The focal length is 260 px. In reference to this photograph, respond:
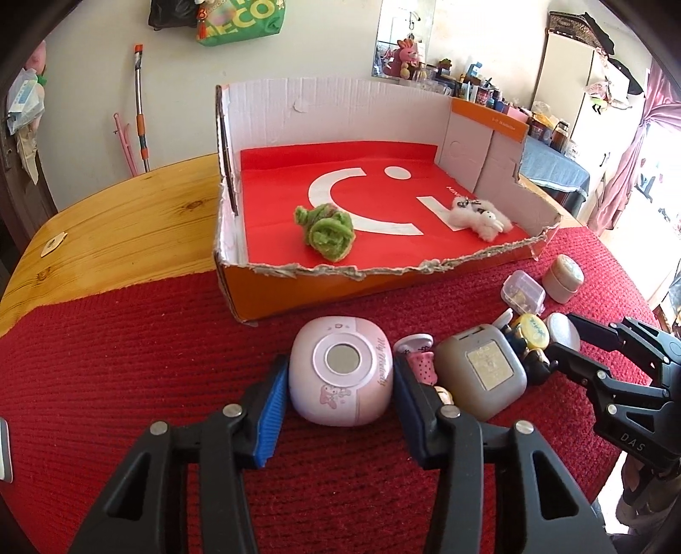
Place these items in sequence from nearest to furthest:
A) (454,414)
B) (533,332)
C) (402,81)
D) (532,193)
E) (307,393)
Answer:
(454,414)
(307,393)
(533,332)
(532,193)
(402,81)

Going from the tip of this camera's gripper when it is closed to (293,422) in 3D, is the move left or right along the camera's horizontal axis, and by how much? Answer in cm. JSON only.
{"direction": "left", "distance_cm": 2.1}

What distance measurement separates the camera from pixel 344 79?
213 millimetres

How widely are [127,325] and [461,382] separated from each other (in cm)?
19.6

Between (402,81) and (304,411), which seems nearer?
(304,411)

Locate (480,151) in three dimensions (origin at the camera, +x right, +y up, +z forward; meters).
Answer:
(0.166, 0.171, 0.243)

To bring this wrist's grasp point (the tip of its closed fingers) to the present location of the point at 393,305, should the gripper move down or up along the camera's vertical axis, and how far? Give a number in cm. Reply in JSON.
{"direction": "up", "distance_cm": 2.9}

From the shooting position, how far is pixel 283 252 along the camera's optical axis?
0.563ft

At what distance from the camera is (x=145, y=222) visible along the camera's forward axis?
205 millimetres

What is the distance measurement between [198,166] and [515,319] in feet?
1.314

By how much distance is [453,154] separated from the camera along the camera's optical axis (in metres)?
0.288

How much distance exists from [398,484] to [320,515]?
0.037 metres

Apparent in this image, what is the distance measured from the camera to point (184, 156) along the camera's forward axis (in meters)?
0.921

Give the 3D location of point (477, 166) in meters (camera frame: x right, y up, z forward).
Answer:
(0.164, 0.155, 0.255)

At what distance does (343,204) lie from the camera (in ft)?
0.731

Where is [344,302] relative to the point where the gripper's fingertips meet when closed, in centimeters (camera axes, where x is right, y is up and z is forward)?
(0.2, 3.1, 2.4)

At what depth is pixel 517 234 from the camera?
8.17 inches

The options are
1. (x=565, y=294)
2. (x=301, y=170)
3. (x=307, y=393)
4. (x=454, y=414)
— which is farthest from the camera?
(x=301, y=170)

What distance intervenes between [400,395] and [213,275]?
13.7cm

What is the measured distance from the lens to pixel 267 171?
0.840ft

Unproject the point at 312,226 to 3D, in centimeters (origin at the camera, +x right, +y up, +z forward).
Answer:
(-1.7, 4.1, 14.9)

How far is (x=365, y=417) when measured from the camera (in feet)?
0.316

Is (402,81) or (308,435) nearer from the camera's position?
(308,435)

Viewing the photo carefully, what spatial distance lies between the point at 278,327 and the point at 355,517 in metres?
0.105

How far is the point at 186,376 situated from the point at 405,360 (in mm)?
110

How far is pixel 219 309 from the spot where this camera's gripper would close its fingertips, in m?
0.078

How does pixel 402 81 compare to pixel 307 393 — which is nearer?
pixel 307 393
